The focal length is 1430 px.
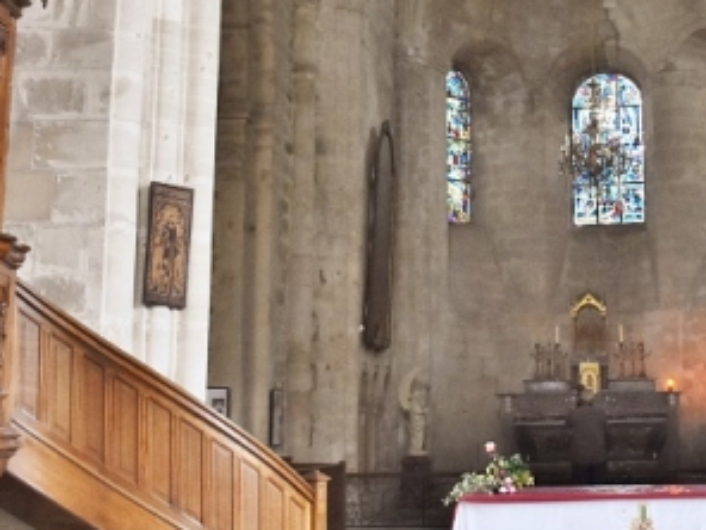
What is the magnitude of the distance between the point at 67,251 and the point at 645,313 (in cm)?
1786

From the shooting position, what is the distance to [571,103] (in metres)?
26.2

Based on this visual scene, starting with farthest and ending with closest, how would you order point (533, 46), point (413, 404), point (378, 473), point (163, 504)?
point (533, 46) > point (413, 404) > point (378, 473) > point (163, 504)

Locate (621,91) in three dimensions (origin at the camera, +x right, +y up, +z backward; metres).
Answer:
(4.98, 3.21, -26.07)

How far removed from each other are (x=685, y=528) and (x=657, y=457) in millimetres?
14452

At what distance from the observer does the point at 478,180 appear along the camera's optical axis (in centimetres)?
2606

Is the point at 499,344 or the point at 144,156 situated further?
the point at 499,344

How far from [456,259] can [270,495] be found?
1793 centimetres

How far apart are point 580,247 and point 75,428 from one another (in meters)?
19.0

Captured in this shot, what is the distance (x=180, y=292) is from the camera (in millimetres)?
8757

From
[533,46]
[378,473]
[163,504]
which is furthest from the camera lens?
[533,46]

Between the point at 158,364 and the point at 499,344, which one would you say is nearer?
the point at 158,364

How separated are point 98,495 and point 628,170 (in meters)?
19.7

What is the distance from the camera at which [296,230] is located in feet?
59.2

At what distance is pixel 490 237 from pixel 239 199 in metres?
9.68

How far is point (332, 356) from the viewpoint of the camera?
59.4 feet

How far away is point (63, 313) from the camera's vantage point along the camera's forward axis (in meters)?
7.35

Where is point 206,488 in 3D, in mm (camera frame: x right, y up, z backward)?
(-740, -1140, -7590)

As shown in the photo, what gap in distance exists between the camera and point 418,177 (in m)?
23.9

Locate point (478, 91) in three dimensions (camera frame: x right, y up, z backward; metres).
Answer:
(2.32, 3.21, -26.34)

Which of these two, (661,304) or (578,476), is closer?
(578,476)

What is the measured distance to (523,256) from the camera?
2547 cm

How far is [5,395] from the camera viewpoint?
6.52 m
